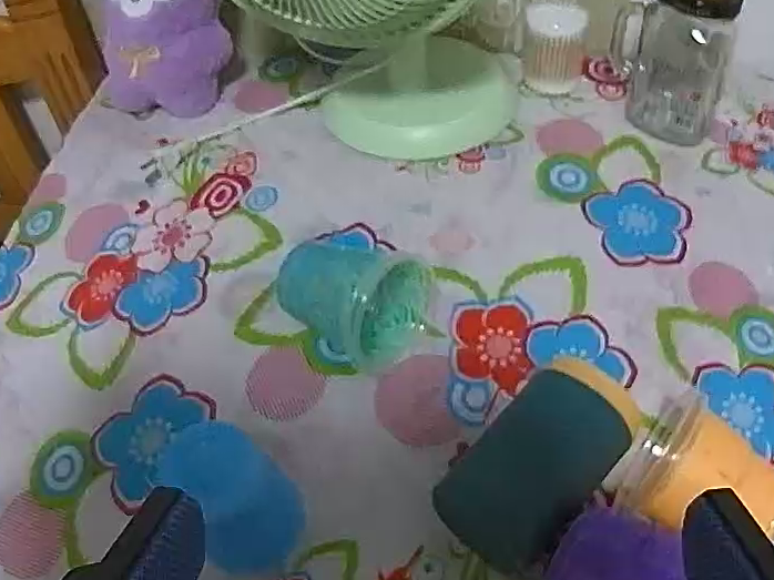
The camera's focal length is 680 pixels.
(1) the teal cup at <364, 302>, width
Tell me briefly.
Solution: It measures about 2.6 inches.
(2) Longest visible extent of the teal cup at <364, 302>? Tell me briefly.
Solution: 3.8 inches end to end.
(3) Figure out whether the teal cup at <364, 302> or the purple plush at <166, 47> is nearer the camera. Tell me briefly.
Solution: The teal cup sits closer.
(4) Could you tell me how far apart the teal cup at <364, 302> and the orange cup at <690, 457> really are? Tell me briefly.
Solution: I get 7.6 inches.
